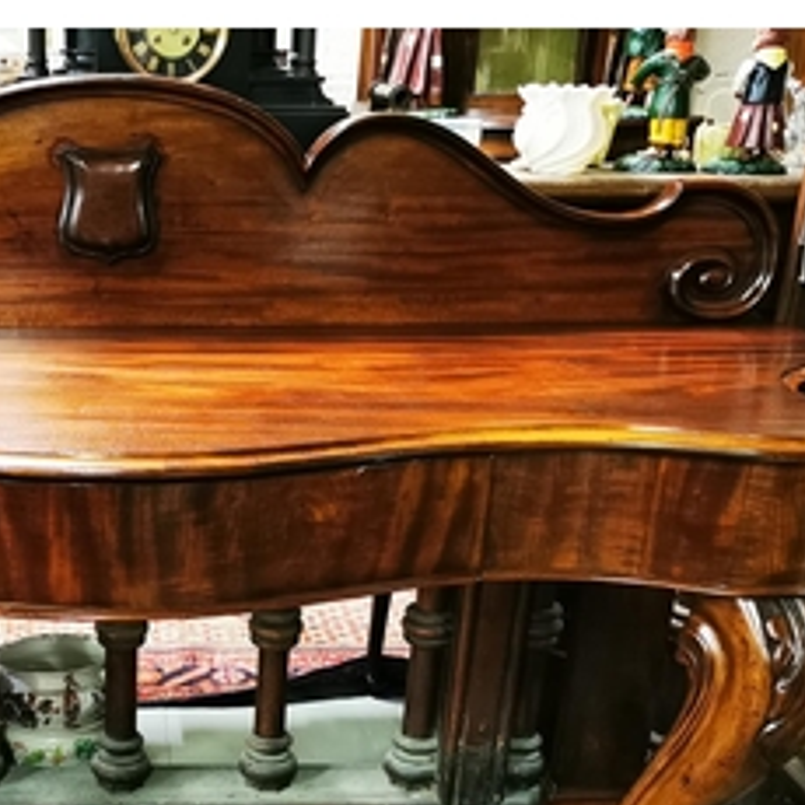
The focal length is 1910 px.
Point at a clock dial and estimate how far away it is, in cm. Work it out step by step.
Pixel: (173, 47)
Edge pixels: (117, 47), (225, 47)
Apparent span = 225 − 117 = 108 px
Real span ≈ 13.2 cm
Depth = focal length × real span / apparent span = 1910 × 13.2 / 108 = 233.4 cm
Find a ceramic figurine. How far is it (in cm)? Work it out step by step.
Pixel: (670, 103)
Edge pixels: (656, 169), (684, 26)
Apparent span = √((684 − 656)² + (169 − 26)²) = 146 px
Real span ≈ 20.3 cm
Depth = focal length × real span / apparent span = 1910 × 20.3 / 146 = 265.6 cm
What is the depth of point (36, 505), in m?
1.845
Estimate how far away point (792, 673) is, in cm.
199.7
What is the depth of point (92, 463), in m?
1.808
